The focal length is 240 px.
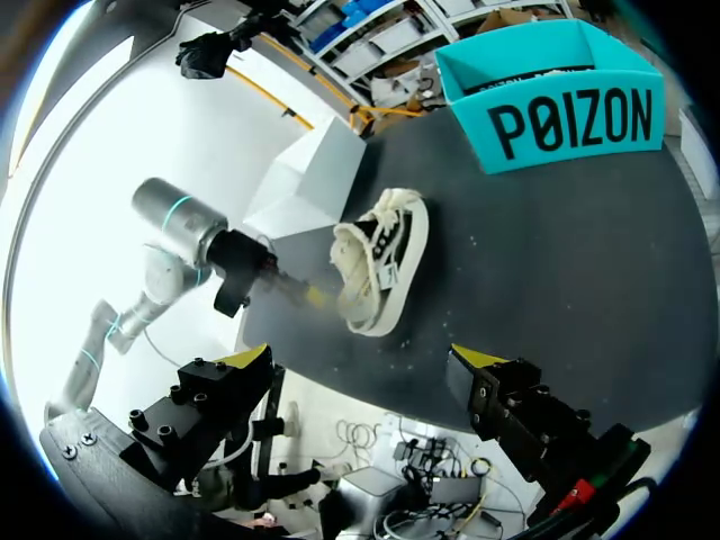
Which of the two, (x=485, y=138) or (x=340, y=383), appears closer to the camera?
(x=485, y=138)

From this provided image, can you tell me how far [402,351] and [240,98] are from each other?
218.5 cm

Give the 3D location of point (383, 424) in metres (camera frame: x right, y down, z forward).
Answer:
(0.100, 0.729, 0.924)

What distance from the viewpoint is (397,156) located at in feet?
1.76

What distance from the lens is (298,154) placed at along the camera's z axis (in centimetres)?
76.0

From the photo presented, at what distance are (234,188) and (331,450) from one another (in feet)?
6.22

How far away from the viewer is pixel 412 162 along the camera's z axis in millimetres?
491

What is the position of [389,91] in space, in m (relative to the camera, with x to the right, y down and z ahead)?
(0.302, -1.863, 2.018)

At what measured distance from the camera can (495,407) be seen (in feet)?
0.19

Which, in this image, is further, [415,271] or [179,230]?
[415,271]

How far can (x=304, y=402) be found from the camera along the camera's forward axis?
1457mm

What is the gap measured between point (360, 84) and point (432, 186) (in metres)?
2.48

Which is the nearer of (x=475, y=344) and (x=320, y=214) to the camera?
(x=475, y=344)

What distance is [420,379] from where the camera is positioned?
0.30m

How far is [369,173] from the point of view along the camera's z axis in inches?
23.13

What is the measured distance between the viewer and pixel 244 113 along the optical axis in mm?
1488

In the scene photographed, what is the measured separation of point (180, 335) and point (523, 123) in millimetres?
1815
